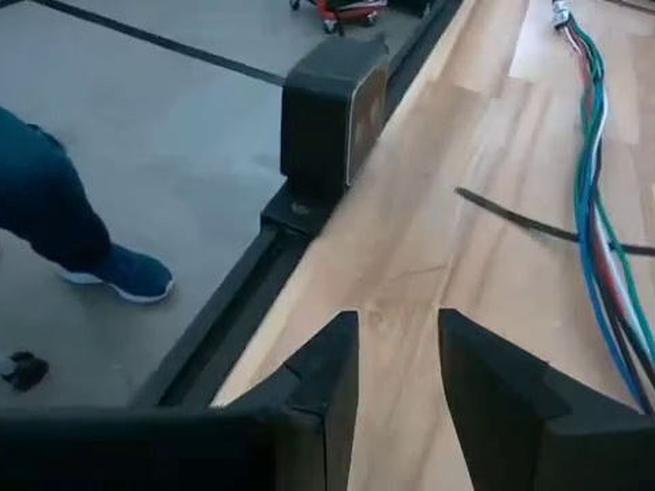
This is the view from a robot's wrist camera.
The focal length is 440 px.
real distance point x=598, y=109 to point x=145, y=334 - 91.2 centimetres
depth difference (point x=148, y=142 farther than point x=568, y=332) - 118.2 centimetres
larger camera distance point x=291, y=288 or point x=598, y=109 - Point x=598, y=109
camera range gap point x=231, y=74 over point x=145, y=334 - 67.5 centimetres
point x=494, y=318 depth estimate - 15.6 centimetres
distance between point x=148, y=142 and point x=231, y=74 - 45.8 centimetres
